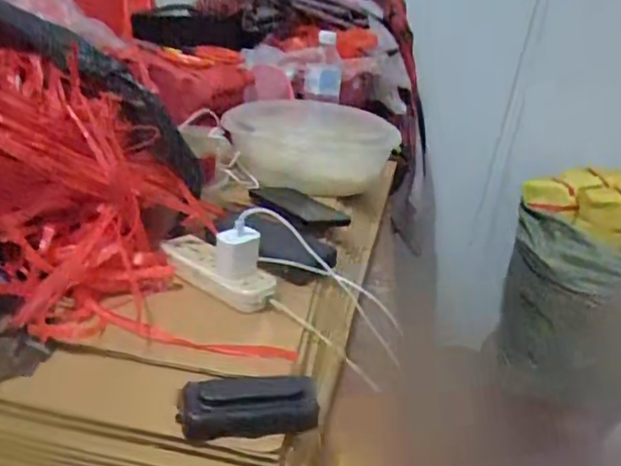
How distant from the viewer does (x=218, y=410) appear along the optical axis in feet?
1.484

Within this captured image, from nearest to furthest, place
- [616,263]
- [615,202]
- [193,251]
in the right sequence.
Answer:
[193,251], [616,263], [615,202]

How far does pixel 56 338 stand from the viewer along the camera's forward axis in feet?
1.696

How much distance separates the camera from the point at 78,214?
1.906ft

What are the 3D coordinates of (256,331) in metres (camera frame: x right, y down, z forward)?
(-0.055, 0.100, 0.609)

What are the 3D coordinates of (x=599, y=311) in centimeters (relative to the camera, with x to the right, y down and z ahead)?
(63.6, 17.3, 131.2)

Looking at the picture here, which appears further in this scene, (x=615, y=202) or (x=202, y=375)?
(x=615, y=202)

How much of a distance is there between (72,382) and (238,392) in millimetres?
138

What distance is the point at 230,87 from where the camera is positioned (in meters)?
1.159

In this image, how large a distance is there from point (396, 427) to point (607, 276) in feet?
3.264

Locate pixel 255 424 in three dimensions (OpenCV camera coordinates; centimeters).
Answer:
(-4.2, 14.4, 45.3)

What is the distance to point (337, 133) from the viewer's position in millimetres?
961

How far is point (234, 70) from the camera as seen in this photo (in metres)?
1.130

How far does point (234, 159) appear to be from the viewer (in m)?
0.917

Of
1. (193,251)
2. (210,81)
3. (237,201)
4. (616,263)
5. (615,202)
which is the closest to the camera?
(193,251)

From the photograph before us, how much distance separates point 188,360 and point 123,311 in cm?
10.5

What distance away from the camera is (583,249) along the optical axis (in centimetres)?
139.8

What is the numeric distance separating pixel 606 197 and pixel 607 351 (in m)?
0.509

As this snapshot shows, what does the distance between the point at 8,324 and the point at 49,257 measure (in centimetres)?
7.9

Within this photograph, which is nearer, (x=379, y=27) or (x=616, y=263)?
(x=616, y=263)

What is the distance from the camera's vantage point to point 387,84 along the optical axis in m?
1.481

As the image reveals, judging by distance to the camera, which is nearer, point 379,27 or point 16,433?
point 16,433

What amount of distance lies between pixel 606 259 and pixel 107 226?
47.50 inches
